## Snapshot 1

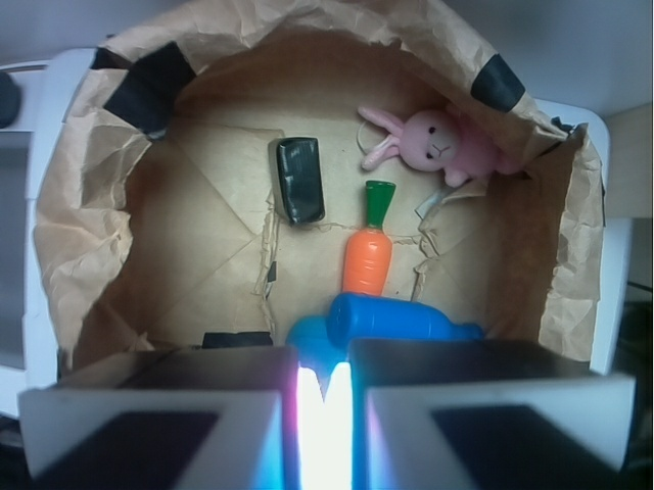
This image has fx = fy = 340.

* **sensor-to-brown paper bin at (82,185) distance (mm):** 122
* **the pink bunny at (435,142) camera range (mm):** 213
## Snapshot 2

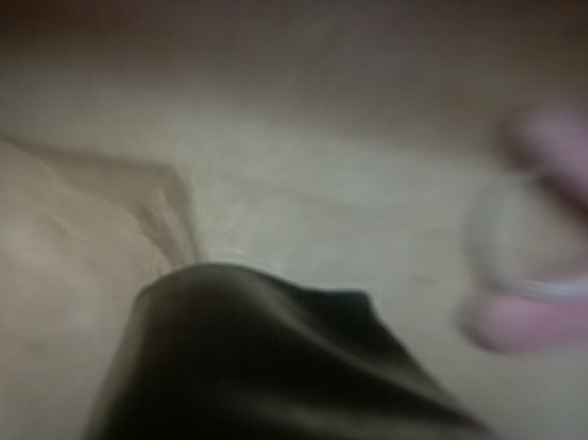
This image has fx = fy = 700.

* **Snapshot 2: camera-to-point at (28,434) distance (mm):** 122
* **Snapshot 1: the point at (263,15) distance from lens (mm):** 133
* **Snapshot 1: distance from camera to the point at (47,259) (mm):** 123
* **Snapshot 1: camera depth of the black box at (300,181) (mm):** 209
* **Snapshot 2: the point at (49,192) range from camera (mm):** 126
